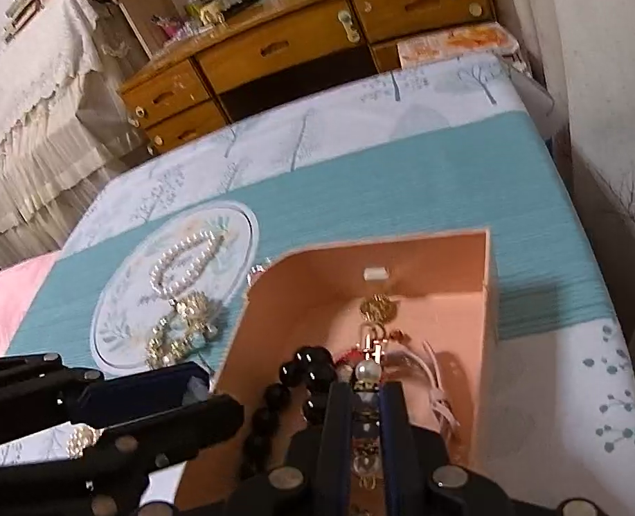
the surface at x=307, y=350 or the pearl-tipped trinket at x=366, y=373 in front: pearl-tipped trinket at x=366, y=373
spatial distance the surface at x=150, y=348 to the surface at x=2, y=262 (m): 2.42
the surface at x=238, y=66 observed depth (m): 1.14
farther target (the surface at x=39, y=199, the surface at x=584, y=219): surface at x=39, y=199
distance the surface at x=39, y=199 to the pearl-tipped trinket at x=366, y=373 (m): 1.91
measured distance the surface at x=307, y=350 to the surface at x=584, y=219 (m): 0.41
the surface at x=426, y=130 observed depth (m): 0.37
